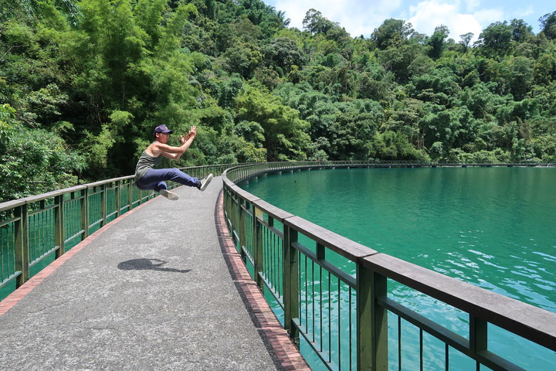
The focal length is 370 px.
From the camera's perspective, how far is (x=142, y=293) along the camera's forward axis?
13.0 feet

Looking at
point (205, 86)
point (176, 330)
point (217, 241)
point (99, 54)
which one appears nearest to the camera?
point (176, 330)

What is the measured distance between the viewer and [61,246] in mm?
5523

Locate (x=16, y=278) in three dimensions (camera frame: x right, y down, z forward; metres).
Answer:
(-3.09, 1.10, 4.33)

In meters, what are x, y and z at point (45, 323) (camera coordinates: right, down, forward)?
(-2.02, 1.20, 3.19)

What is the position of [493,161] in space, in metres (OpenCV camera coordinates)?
(38.96, -4.39, 66.00)

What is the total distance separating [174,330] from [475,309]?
8.39 feet

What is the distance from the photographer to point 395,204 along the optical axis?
69.3 feet

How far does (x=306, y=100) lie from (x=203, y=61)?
118ft

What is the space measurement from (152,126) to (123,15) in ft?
18.3

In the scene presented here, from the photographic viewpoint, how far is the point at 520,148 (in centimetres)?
6706

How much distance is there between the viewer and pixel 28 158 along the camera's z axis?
9547 millimetres

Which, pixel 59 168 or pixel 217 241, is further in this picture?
pixel 59 168

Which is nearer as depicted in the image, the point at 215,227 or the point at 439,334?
the point at 439,334

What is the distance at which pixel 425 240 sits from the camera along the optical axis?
13.0 meters

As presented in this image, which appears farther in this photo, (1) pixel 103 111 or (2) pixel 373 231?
(1) pixel 103 111

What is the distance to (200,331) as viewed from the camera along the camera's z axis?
306 centimetres

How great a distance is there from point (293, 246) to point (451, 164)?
6627 centimetres

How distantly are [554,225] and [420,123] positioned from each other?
55.7m

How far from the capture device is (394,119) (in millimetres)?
68000

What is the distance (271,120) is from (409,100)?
41338 millimetres

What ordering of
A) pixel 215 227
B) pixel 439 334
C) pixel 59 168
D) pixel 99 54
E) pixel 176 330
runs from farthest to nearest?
pixel 99 54, pixel 59 168, pixel 215 227, pixel 176 330, pixel 439 334

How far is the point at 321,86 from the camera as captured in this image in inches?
3127
